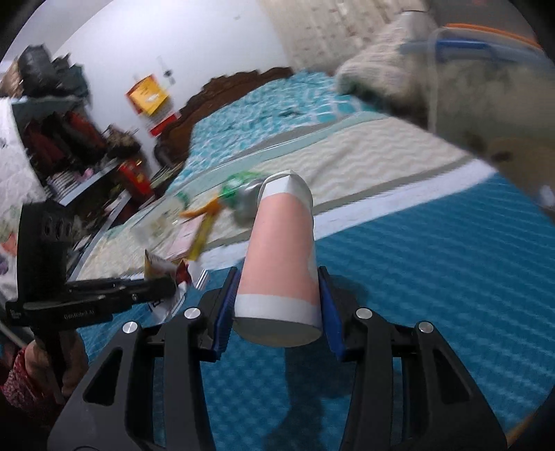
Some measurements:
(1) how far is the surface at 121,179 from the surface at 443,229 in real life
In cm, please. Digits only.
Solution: 230
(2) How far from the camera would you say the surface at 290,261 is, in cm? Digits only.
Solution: 10
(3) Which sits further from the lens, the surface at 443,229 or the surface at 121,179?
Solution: surface at 121,179
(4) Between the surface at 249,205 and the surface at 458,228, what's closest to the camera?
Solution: surface at 458,228
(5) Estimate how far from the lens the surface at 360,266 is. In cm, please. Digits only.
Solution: 17
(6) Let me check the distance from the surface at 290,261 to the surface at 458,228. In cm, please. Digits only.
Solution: 17
